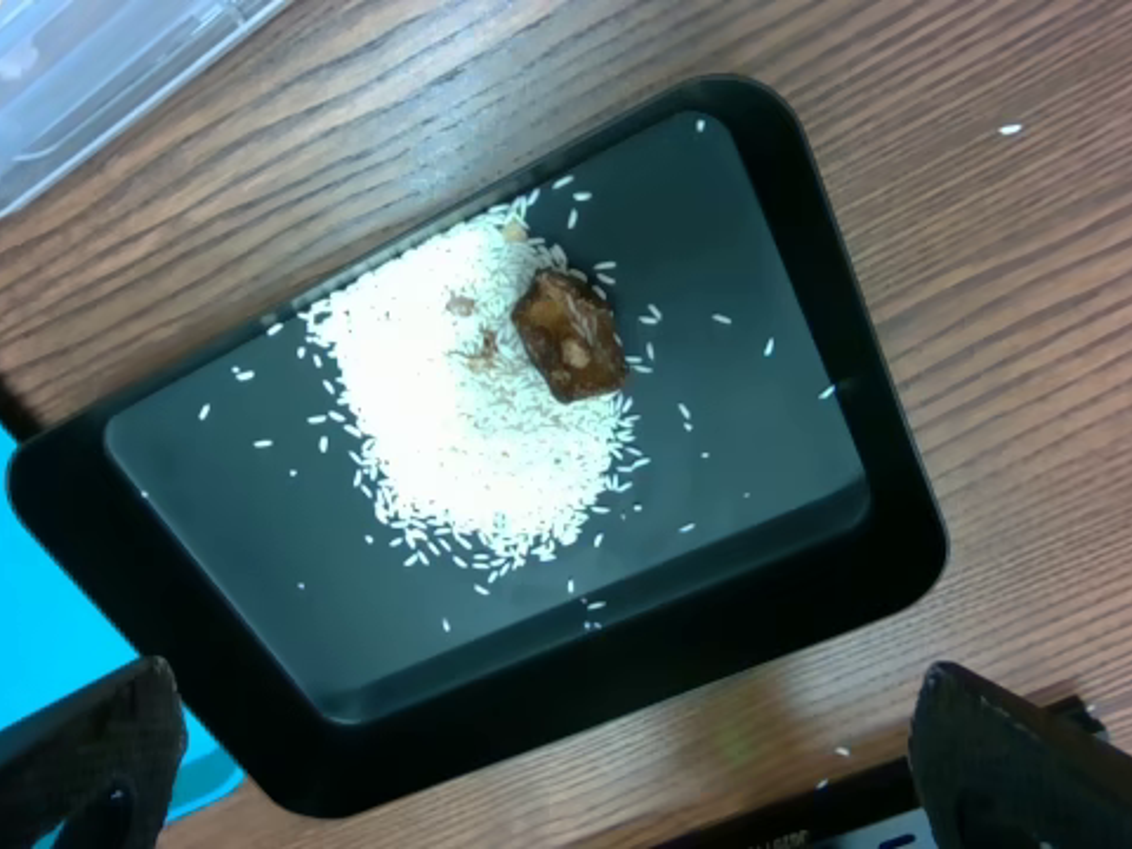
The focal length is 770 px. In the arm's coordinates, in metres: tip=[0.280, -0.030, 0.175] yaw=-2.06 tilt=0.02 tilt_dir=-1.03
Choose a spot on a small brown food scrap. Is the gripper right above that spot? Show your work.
Small brown food scrap: pixel (562, 317)
Spot straight below the gripper: (541, 329)
Offset right in the picture ≈ 0.007 m
Offset up in the picture ≈ 0.004 m
Picture right, in the arm's axes = (cos(yaw), sin(yaw)) = (cos(-2.06), sin(-2.06)) = (-0.470, -0.883)
Picture up, in the arm's axes = (-sin(yaw), cos(yaw)) = (0.883, -0.470)
Move = offset right × picture right + offset up × picture up = 0.007 × (-0.470, -0.883) + 0.004 × (0.883, -0.470) = (0.000, -0.008) m
Goal = tip + move = (0.280, -0.030) + (0.000, -0.008) = (0.280, -0.038) m
Distance to move = √(0.000² + (-0.008)²) = 0.008 m
Lined up (within 0.02 m)? 0.008 < 0.02, so yes
